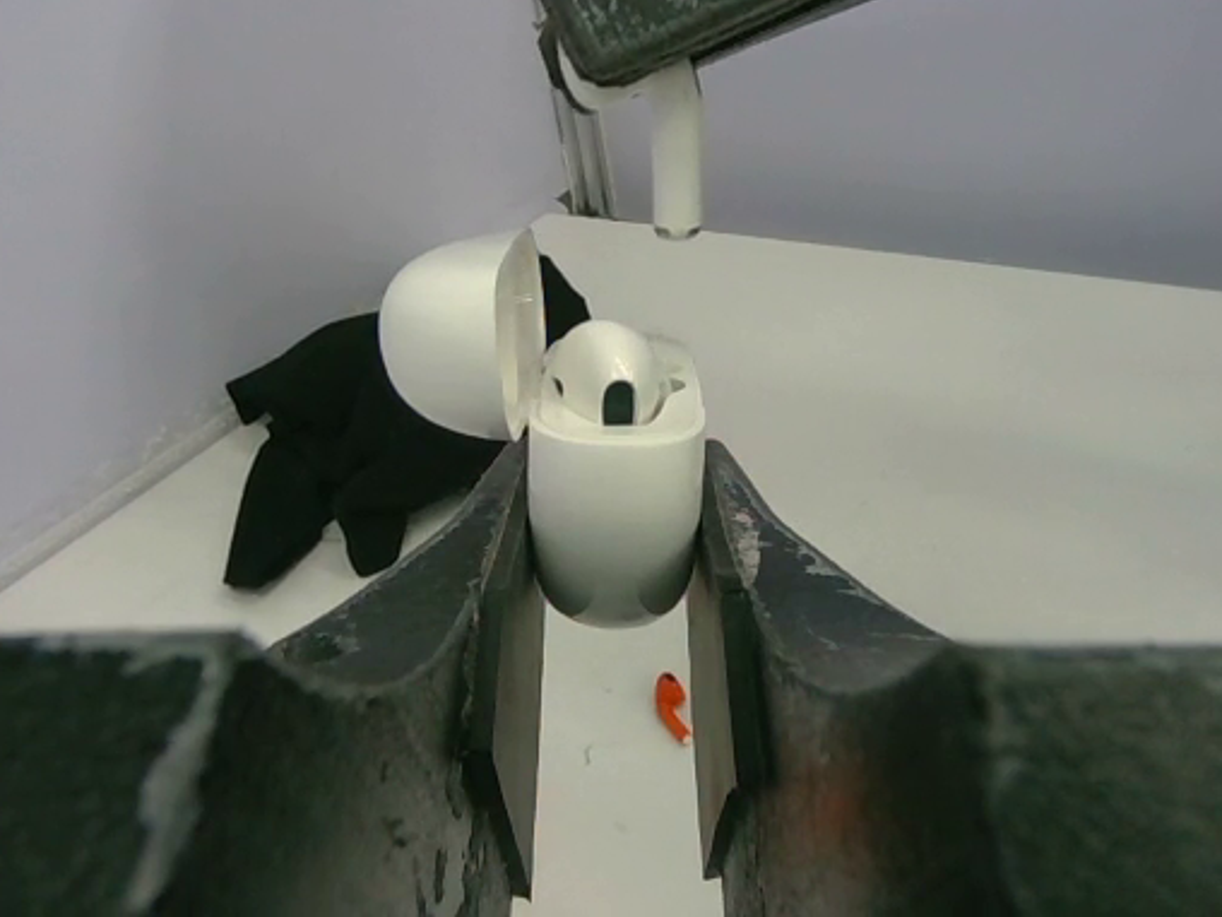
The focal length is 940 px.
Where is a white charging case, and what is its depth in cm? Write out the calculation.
Location: (614, 494)
Edge pixels: (450, 243), (689, 575)
Size in the image = √((689 - 450)² + (575 - 243)²) = 409 px
True size ≈ 4.7 cm
Depth = focal length × true size / size in the image = 940 × 4.7 / 409 = 10.8 cm
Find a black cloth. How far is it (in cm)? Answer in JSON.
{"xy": [347, 458], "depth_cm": 55.0}
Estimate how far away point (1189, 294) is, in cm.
65.6
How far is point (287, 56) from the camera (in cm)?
68.5
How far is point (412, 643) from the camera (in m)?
0.07
